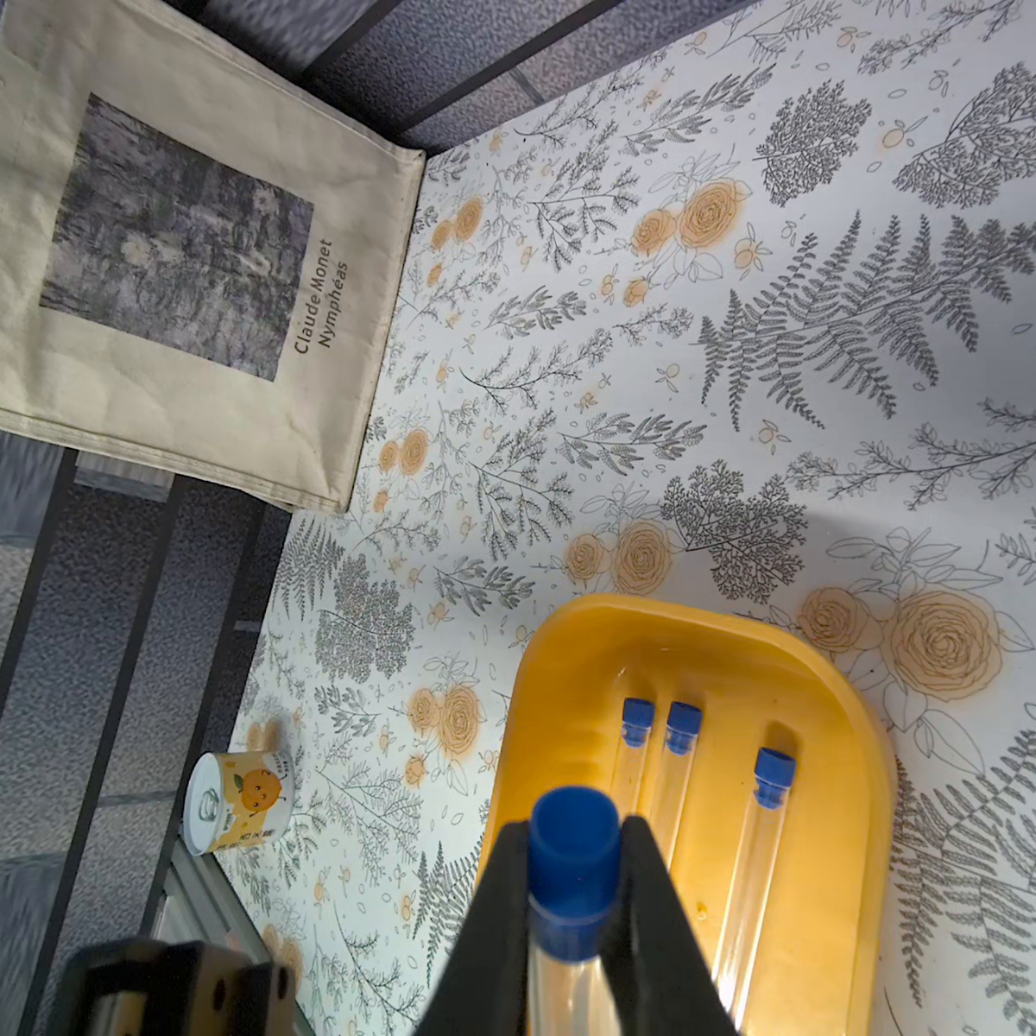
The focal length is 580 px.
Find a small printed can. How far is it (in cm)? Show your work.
Location: (238, 800)
Edges: (184, 804), (292, 800)
Span in pixels = √((292 − 184)² + (804 − 800)²) = 108 px
Actual span ≈ 9.0 cm
Distance from the camera = focal length × actual span ÷ span in pixels = 580 × 9.0 ÷ 108 = 48.3 cm
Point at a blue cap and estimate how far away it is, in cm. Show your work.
Location: (571, 822)
Edges: (528, 873), (618, 875)
Span in pixels = √((618 − 528)² + (875 − 873)²) = 90 px
Actual span ≈ 1.3 cm
Distance from the camera = focal length × actual span ÷ span in pixels = 580 × 1.3 ÷ 90 = 8.4 cm
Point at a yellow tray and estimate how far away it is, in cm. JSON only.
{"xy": [612, 649], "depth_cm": 29.6}
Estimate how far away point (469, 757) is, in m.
0.38
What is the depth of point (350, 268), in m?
0.56
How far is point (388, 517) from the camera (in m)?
0.51
